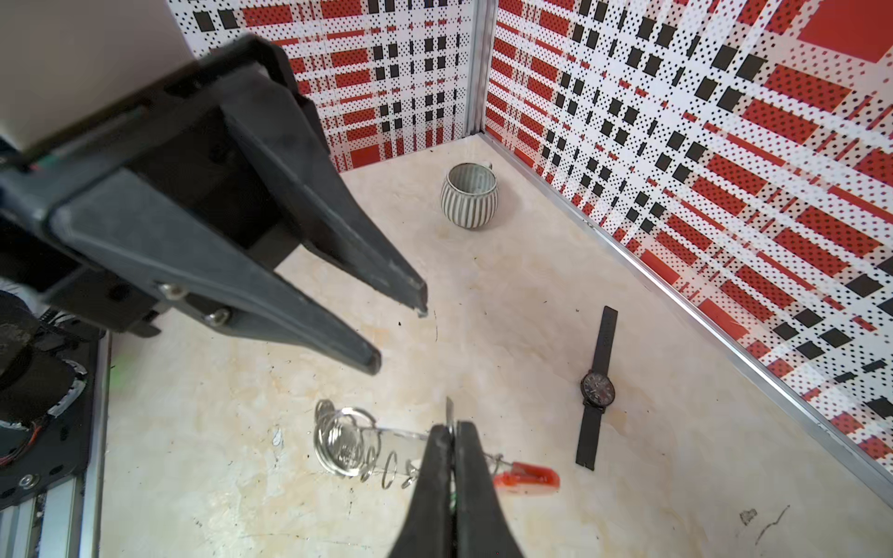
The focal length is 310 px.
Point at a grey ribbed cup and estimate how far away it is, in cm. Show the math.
Pixel: (472, 210)
Edge pixels: (462, 226), (478, 164)
Size in the image = √((478 − 462)² + (226 − 164)²) = 64 px
Physical size ≈ 10.9 cm
Distance from the camera = focal length × physical size / size in the image = 310 × 10.9 / 64 = 52.8 cm
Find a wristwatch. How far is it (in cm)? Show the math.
Pixel: (596, 388)
Edge pixels: (593, 470), (601, 320)
Size in the image = √((601 − 593)² + (470 − 320)²) = 150 px
Physical size ≈ 18.8 cm
Distance from the camera = focal length × physical size / size in the image = 310 × 18.8 / 150 = 38.9 cm
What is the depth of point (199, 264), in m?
0.08
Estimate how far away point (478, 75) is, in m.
0.72
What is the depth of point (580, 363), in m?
0.42
